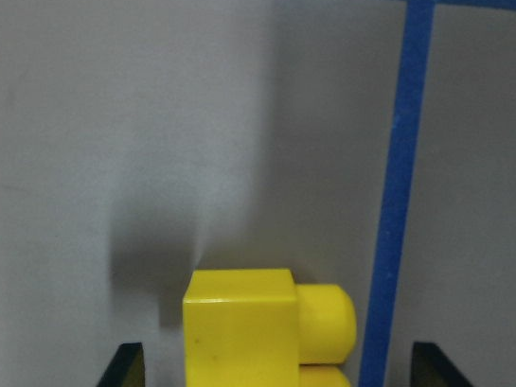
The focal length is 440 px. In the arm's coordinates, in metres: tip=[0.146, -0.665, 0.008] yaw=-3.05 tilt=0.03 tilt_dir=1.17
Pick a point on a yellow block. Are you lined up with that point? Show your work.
Yellow block: pixel (254, 351)
Where the gripper would land: (280, 348)
Error right in the image ~ -0.010 m
Error up in the image ~ 0.009 m
Image right, in the arm's axes = (cos(yaw), sin(yaw)) = (cos(-3.05), sin(-3.05)) = (-0.996, -0.091)
Image up, in the arm's axes = (-sin(yaw), cos(yaw)) = (0.091, -0.996)
Move = error right * image right + error up * image up = -0.010 * (-0.996, -0.091) + 0.009 * (0.091, -0.996) = (0.011, -0.008) m
Target = tip + move = (0.146, -0.665) + (0.011, -0.008) = (0.157, -0.673) m
Length of the move = sqrt(0.011**2 + (-0.008)**2) = 0.014 m
Lined up (within 0.02 m)? 0.014 < 0.02, so yes
